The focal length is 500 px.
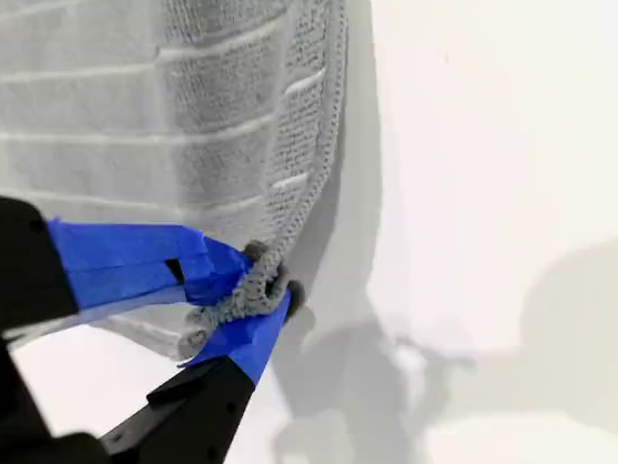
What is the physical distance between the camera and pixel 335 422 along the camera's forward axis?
173 millimetres

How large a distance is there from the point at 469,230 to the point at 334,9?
7.3 cm

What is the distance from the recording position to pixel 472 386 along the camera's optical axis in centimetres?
16.0

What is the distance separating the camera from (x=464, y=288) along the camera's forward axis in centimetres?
15.3

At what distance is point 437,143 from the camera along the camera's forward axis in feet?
0.48

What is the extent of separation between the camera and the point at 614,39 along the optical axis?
12.0 centimetres

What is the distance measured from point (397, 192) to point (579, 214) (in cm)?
4.9

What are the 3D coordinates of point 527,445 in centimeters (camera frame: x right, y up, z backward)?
(6.9, -6.7, -15.6)

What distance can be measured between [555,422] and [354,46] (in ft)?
0.41

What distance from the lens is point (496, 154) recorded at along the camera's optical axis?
14.1 centimetres

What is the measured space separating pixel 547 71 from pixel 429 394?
0.341 feet

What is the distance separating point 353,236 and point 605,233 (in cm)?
6.9

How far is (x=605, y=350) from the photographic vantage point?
138mm

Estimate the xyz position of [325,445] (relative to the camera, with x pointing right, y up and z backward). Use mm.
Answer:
(6, -75, -176)

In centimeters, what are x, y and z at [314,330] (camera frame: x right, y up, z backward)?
(0.2, -3.2, -16.4)

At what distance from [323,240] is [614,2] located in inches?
3.80

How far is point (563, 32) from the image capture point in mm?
126

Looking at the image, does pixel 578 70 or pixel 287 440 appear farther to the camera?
pixel 287 440

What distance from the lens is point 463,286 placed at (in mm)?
153
